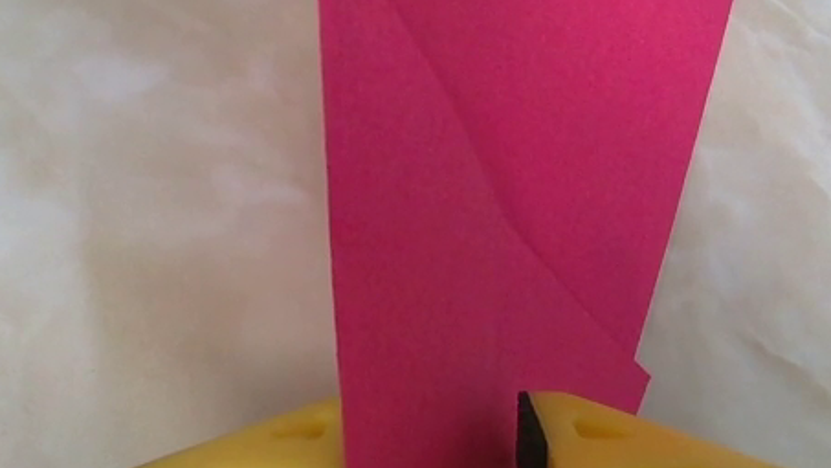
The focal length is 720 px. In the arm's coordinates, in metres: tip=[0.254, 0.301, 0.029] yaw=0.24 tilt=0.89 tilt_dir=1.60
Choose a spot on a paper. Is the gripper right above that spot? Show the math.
Paper: pixel (520, 46)
Spot straight below the gripper: (454, 427)
Offset right in the image ≈ 0.015 m
Offset up in the image ≈ 0.065 m
Image right, in the arm's axes = (cos(yaw), sin(yaw)) = (cos(0.24), sin(0.24)) = (0.971, 0.238)
Image up, in the arm's axes = (-sin(yaw), cos(yaw)) = (-0.238, 0.971)
Move = offset right × image right + offset up × image up = 0.015 × (0.971, 0.238) + 0.065 × (-0.238, 0.971) = (-0.001, 0.067) m
New position = tip + move = (0.254, 0.301) + (-0.001, 0.067) = (0.253, 0.368) m
Length of the move = √((-0.001)² + 0.067²) = 0.067 m
Lined up (within 0.02 m)? 0.067 ≥ 0.02, so no
